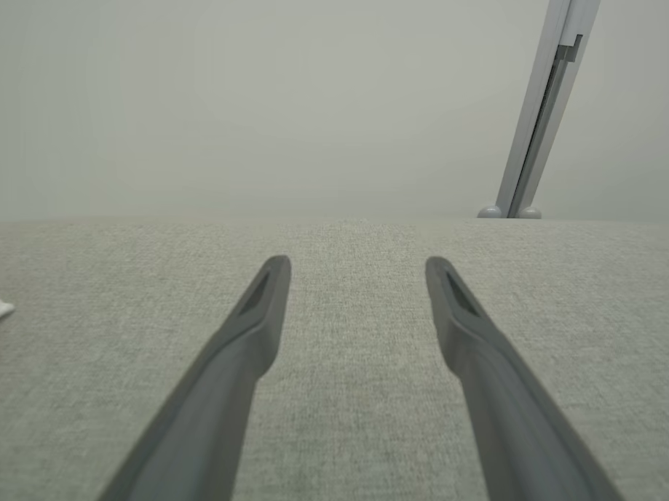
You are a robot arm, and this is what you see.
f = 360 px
Question: Seen from the camera, which is farther off, the surface at [122, 310] or the surface at [79, 98]?
Answer: The surface at [79, 98].

Question: Depth check: is the surface at [36, 347] in front of the surface at [547, 175] from the camera's point of view?
Answer: Yes.

Question: From the camera, how far is the surface at [94, 389]? Report lengths in centimeters.
Answer: 14.4 centimeters.

